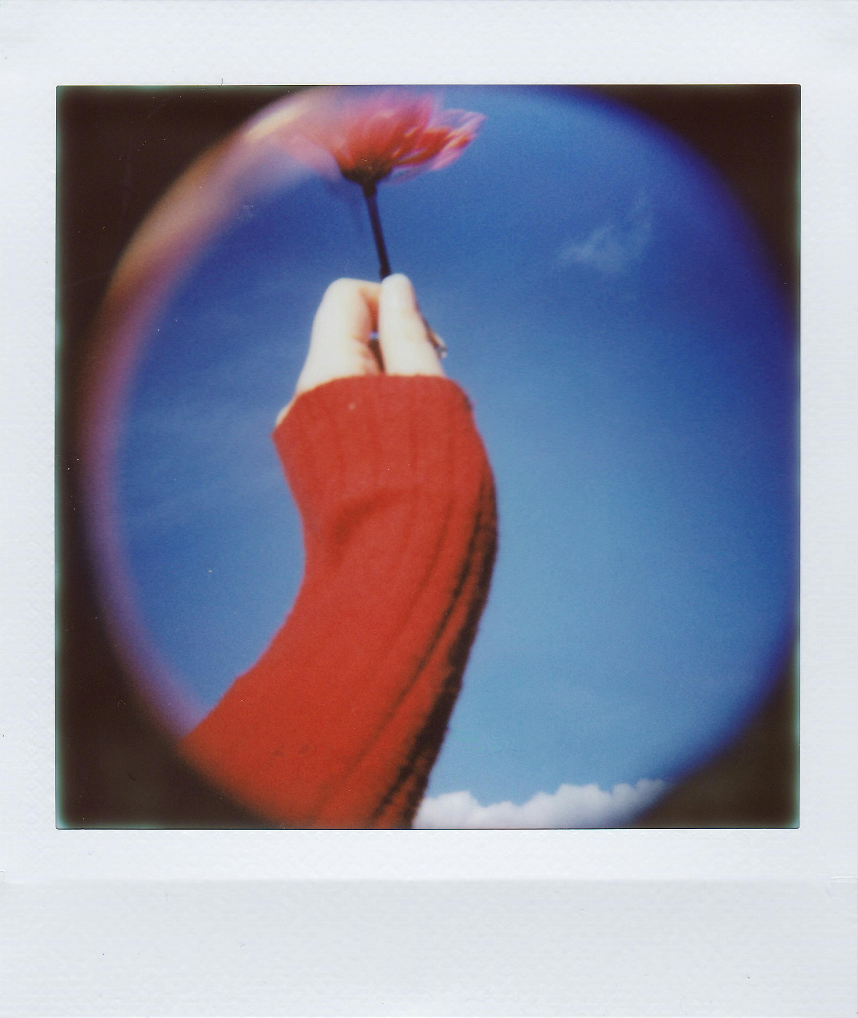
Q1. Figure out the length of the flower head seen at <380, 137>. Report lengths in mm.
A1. about 80 mm

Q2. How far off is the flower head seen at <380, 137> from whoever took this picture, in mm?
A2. about 619 mm

